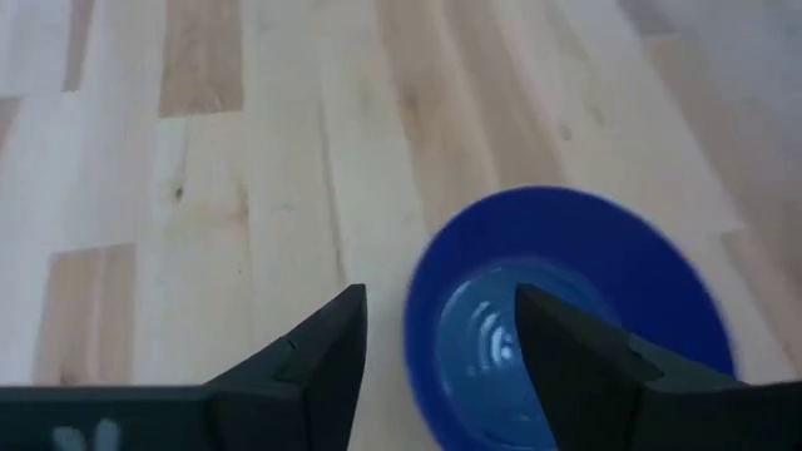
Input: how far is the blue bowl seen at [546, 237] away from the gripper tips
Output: It measures 78 mm.
